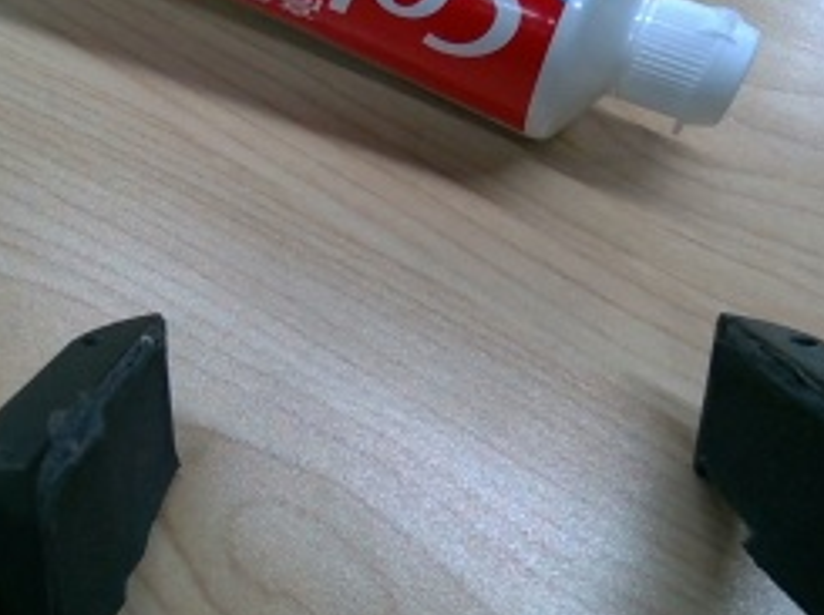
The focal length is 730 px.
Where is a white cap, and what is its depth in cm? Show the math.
Position in the image: (691, 48)
Opposite edges: (632, 37), (741, 80)
Apparent size = √((741 - 632)² + (80 - 37)²) = 117 px
Physical size ≈ 1.8 cm
Depth = focal length × physical size / apparent size = 730 × 1.8 / 117 = 11.2 cm
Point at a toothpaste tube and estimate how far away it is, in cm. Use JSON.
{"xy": [499, 8], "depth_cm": 10.7}
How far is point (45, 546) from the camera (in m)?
0.06
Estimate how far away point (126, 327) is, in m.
0.09
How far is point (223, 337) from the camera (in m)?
0.12
